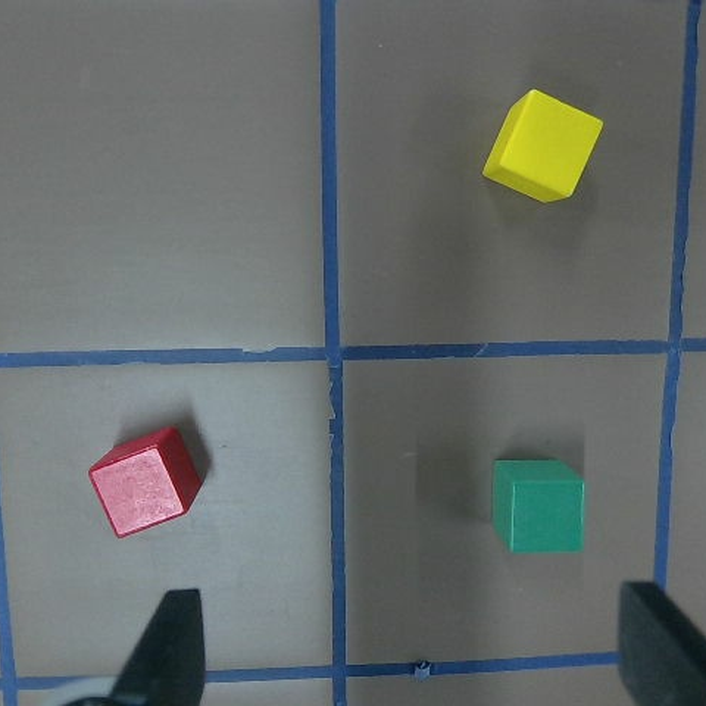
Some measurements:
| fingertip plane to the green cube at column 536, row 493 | 0.256 m |
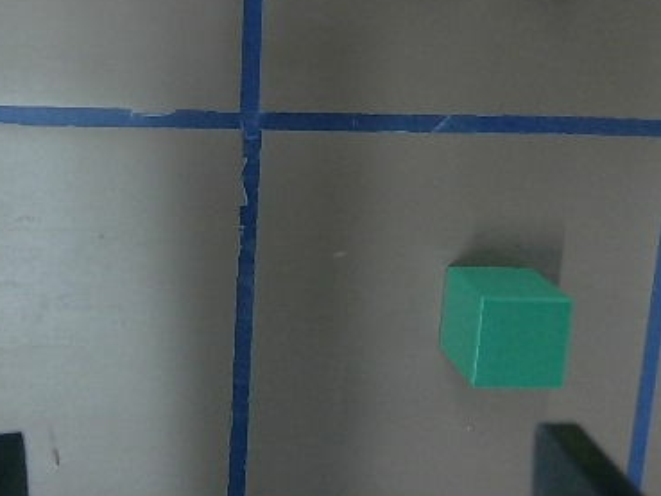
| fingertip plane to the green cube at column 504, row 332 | 0.254 m |
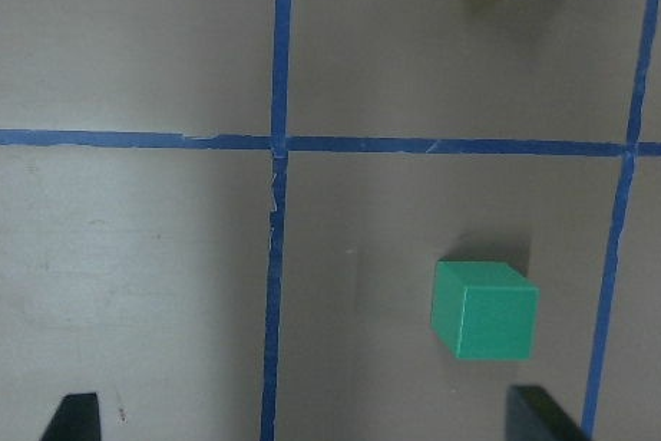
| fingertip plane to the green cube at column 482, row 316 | 0.251 m |
